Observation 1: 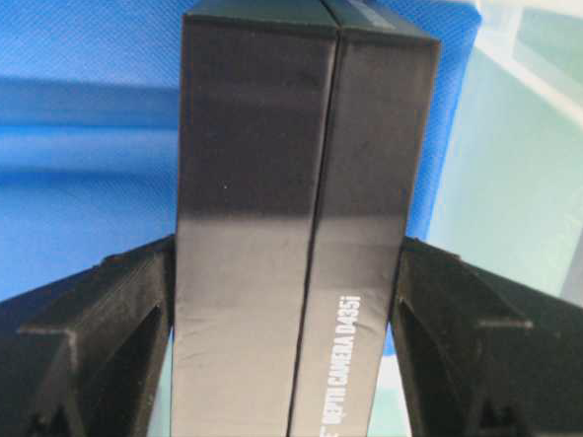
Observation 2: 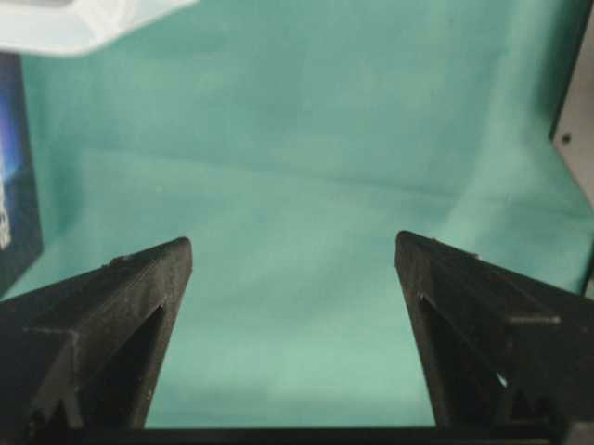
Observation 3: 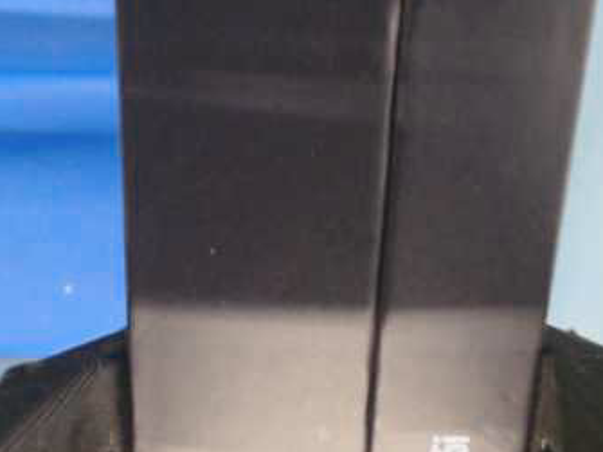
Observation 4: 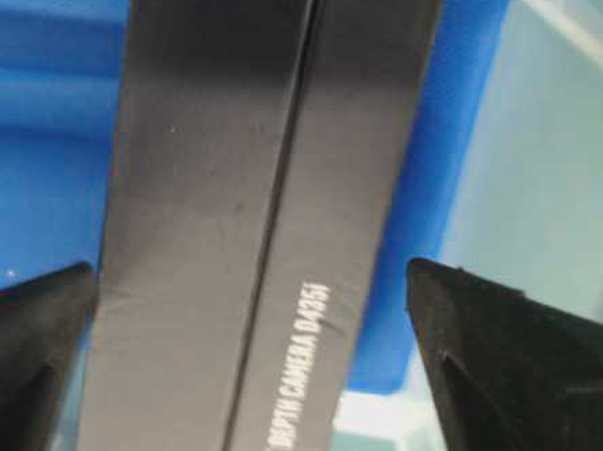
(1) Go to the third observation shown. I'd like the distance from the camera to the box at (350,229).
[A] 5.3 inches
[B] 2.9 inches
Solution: [A]
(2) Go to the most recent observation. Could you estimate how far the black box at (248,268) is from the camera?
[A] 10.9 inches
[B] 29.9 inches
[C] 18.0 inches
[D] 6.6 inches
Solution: [D]
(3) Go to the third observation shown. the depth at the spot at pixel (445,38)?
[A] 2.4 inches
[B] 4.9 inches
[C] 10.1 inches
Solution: [B]
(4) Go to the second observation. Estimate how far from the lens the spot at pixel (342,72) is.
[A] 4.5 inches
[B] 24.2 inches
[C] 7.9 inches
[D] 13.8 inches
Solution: [D]
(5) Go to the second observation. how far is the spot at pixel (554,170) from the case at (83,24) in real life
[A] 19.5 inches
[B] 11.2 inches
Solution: [B]
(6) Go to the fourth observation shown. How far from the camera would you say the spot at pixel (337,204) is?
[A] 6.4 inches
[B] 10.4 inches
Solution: [A]
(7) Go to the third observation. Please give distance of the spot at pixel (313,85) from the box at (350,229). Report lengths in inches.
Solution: 0.7 inches.
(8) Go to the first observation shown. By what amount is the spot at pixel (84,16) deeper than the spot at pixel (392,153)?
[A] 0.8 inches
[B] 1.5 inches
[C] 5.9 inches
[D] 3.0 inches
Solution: [D]
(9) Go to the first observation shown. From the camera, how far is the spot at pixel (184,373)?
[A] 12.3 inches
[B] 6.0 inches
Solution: [B]
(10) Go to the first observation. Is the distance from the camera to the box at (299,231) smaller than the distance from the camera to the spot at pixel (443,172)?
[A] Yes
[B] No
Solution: [A]
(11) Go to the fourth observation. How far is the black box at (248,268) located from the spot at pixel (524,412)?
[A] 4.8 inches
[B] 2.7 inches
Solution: [B]
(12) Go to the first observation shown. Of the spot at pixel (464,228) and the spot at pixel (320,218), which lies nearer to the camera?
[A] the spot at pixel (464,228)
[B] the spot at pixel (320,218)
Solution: [B]
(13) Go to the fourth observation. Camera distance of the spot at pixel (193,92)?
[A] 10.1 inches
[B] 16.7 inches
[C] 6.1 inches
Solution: [C]
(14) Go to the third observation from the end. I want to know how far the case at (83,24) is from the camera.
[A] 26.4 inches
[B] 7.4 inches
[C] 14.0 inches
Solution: [B]
